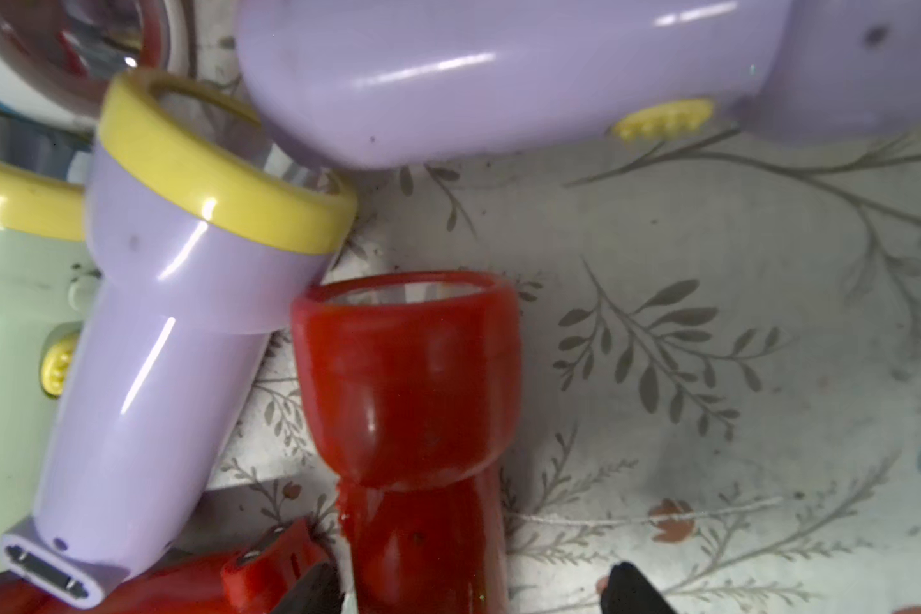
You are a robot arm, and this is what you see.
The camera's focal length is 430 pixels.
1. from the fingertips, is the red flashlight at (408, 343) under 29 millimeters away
no
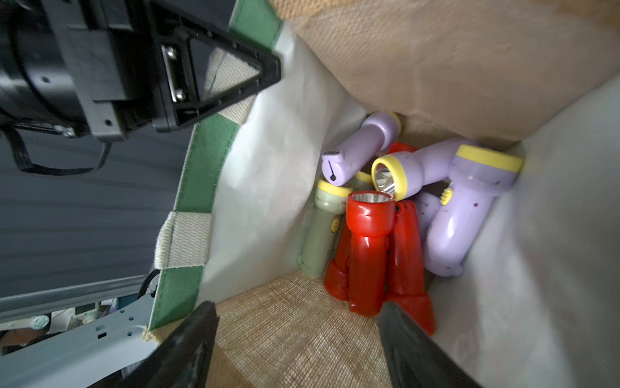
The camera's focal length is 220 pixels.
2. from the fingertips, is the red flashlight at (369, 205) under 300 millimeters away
yes
